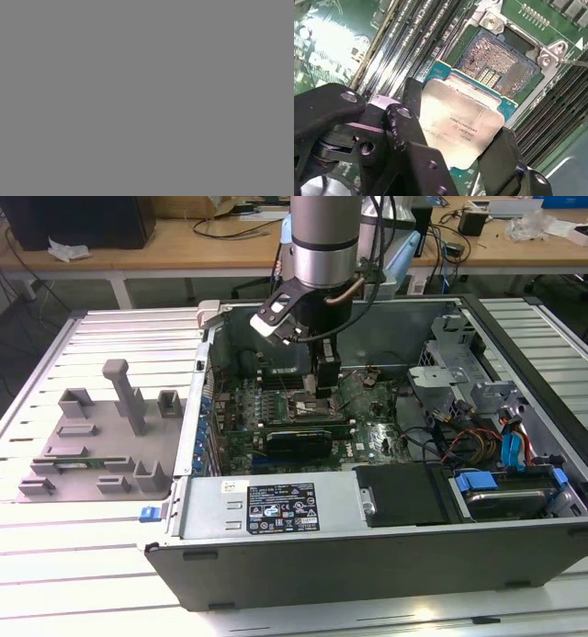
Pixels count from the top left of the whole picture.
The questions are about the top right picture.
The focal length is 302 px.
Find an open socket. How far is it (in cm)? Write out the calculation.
Position in the image: (498, 60)
Edge pixels: (467, 47), (526, 85)
Apparent size = √((526 − 467)² + (85 − 47)²) = 70 px
Real size ≈ 5.1 cm
Distance from the camera = focal length × real size / apparent size = 302 × 5.1 / 70 = 22.0 cm
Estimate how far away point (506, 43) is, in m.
0.200
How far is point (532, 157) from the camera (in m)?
0.249
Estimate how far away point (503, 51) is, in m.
0.202
